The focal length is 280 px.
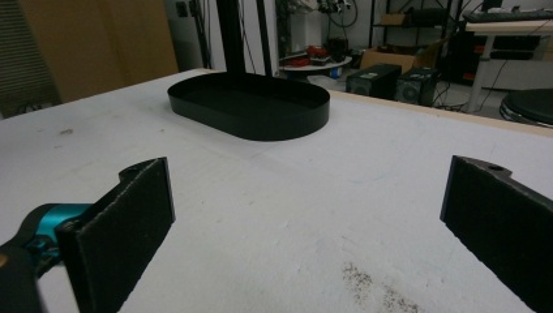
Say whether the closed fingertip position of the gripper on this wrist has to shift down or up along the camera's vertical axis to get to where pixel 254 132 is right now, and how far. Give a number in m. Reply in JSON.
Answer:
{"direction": "up", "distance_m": 0.036}

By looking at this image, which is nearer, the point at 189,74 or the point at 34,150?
the point at 34,150

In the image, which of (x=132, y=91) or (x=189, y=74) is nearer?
(x=132, y=91)

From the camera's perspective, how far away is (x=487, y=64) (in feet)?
4.653

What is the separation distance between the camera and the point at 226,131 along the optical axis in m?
0.379

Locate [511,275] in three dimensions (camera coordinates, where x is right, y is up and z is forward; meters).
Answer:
(0.059, -0.030, 0.070)

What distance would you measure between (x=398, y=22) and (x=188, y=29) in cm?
188.5

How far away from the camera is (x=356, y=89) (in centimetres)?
162.8

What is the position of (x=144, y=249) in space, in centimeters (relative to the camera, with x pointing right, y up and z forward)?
(-3.4, -2.4, 7.2)

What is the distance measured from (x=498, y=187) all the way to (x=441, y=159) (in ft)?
0.790

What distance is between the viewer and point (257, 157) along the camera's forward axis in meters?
0.319

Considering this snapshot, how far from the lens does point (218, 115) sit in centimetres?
37.6

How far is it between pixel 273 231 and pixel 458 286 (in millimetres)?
123

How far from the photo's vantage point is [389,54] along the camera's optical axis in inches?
93.65

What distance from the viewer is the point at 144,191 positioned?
7.4 cm

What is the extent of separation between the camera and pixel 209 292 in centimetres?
17.6

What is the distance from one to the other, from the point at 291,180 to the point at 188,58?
7.982 feet

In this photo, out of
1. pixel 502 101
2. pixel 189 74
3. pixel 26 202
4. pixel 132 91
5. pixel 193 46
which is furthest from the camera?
pixel 193 46

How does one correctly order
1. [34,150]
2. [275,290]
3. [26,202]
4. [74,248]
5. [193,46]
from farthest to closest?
[193,46] → [34,150] → [26,202] → [275,290] → [74,248]

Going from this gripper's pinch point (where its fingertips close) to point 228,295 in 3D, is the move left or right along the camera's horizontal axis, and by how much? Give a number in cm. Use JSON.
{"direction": "left", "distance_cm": 3.8}

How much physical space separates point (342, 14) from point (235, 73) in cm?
302.3

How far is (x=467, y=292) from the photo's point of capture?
16.3 cm

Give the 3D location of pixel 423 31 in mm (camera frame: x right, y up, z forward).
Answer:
(1413, 1195, 2711)

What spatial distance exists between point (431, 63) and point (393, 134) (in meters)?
2.496

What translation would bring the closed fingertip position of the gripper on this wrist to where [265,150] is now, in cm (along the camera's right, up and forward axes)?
(-2.2, 1.3, 21.9)

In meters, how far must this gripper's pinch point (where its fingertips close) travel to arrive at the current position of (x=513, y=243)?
0.067

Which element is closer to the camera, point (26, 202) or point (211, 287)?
point (211, 287)
